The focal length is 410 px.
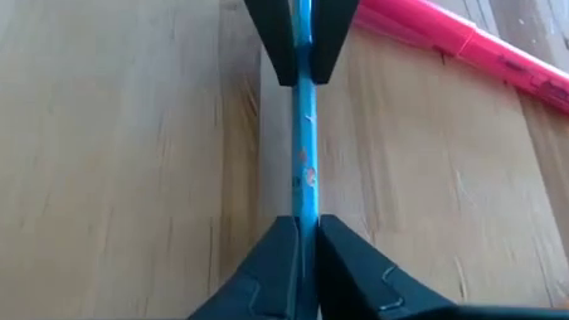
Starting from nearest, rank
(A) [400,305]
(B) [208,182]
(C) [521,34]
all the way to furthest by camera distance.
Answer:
(A) [400,305] → (B) [208,182] → (C) [521,34]

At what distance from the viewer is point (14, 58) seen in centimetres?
9.9

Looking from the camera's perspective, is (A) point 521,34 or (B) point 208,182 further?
(A) point 521,34

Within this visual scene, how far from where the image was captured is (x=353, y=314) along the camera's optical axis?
0.221ft

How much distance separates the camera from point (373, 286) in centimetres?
6.8

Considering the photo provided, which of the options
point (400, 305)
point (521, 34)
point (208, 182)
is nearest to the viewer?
point (400, 305)

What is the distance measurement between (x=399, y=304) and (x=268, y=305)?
0.77 inches

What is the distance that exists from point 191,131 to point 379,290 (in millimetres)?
57

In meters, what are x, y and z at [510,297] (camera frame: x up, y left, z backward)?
(-0.031, -0.051, -0.095)

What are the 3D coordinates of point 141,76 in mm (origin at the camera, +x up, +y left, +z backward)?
(21, 37, -103)

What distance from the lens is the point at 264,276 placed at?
71mm

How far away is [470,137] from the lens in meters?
0.11

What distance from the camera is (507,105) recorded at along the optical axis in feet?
0.38

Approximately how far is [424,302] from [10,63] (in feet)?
0.35

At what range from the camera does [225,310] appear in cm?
6.0

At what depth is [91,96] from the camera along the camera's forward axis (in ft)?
0.32

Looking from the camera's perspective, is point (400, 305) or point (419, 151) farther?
point (419, 151)

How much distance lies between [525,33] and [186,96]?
3.98 inches

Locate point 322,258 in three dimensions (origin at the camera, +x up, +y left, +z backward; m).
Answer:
(-0.021, -0.008, -0.087)

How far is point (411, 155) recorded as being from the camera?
0.10 metres
